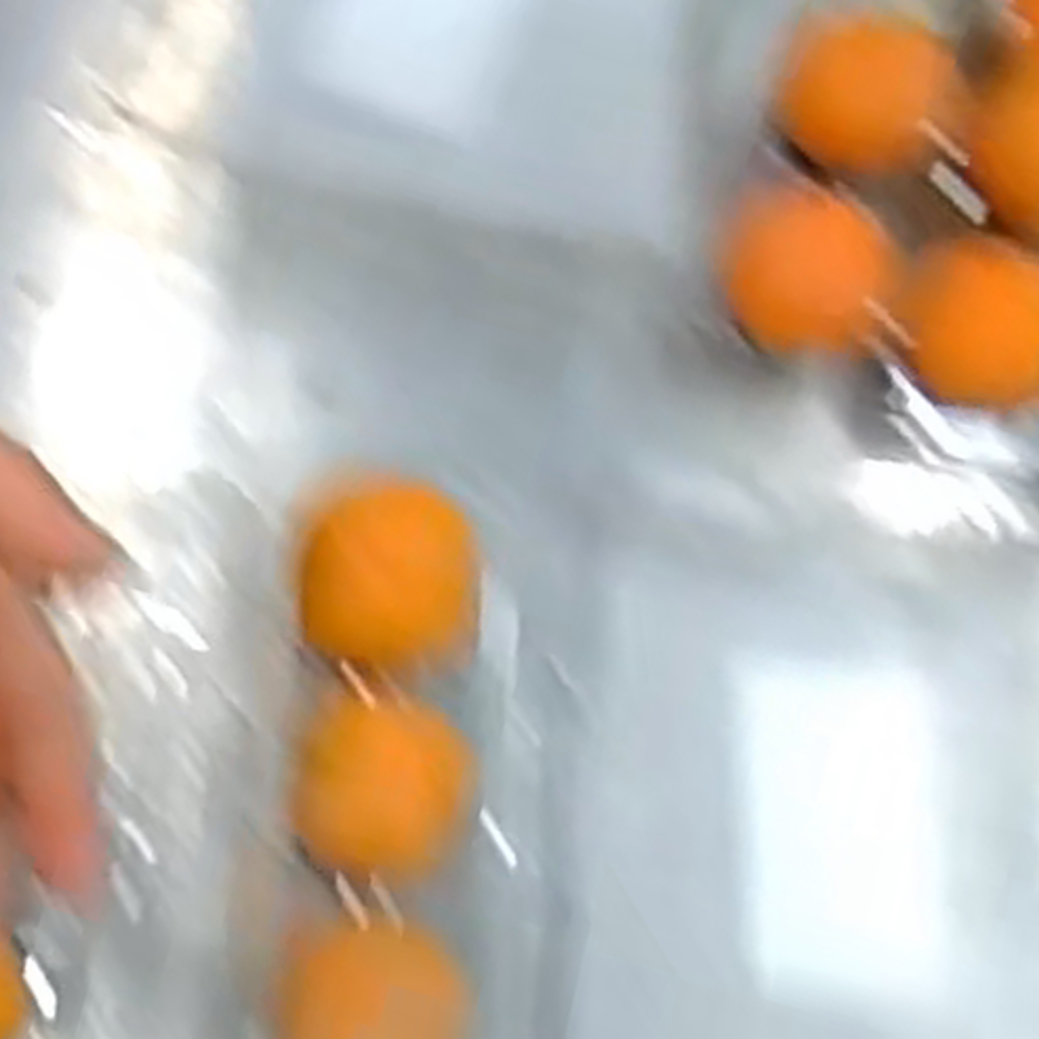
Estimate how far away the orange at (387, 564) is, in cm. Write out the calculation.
Edges: (387, 475), (387, 675)
Real size ~ 6.0 cm
Apparent size = 675 - 475 = 200 px
Focal length ~ 1640 px
Depth = focal length * real size / apparent size = 1640 * 6.0 / 200 = 49.2 cm
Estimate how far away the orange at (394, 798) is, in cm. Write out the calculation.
Edges: (389, 697), (390, 883)
Real size ~ 5.4 cm
Apparent size = sqrt((390 - 389)**2 + (883 - 697)**2) = 186 px
Depth = focal length * real size / apparent size = 1640 * 5.4 / 186 = 47.6 cm
